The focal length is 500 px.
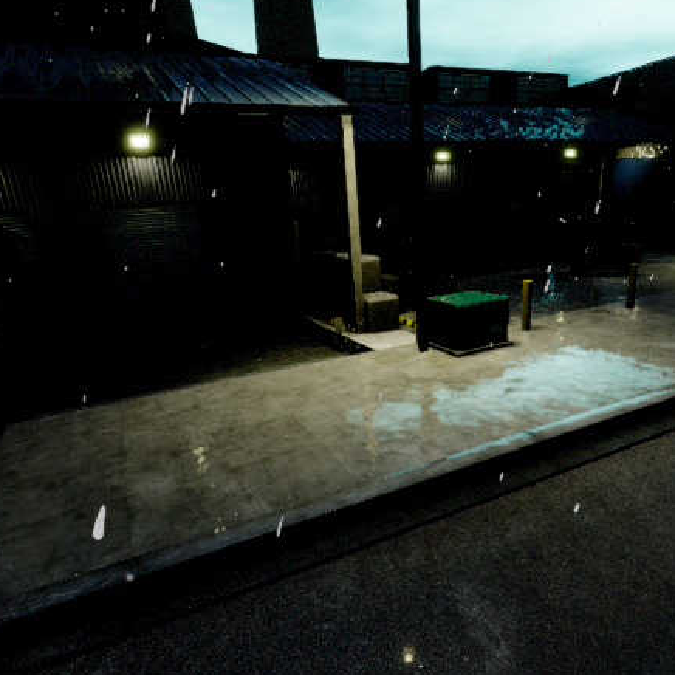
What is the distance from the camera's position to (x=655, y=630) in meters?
3.66

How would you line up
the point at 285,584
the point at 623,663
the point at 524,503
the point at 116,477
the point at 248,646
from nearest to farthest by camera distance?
1. the point at 623,663
2. the point at 248,646
3. the point at 285,584
4. the point at 524,503
5. the point at 116,477

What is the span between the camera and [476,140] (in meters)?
21.2

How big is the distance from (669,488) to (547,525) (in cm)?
172

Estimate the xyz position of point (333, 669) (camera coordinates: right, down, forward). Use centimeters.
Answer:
(-3, 256, 363)

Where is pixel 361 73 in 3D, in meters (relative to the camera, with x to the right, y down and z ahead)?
(1.37, -14.24, 28.12)

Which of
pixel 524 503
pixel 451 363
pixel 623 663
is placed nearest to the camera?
pixel 623 663

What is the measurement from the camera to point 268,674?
12.0ft

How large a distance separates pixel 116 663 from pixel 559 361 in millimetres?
8527

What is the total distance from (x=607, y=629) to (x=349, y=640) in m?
2.09

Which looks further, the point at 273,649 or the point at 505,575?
the point at 505,575

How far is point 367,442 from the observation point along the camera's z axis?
678 cm

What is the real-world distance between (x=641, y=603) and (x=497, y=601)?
3.94 ft

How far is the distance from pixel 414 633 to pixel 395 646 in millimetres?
196

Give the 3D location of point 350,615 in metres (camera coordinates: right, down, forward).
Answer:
(0.12, 2.42, 4.13)

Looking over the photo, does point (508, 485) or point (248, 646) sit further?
point (508, 485)

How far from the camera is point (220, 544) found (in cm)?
482

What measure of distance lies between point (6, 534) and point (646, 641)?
623 centimetres

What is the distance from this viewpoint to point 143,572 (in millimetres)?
4528

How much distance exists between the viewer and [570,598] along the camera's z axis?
13.3 feet

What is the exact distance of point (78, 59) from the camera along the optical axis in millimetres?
13798

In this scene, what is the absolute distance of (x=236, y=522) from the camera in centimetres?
520
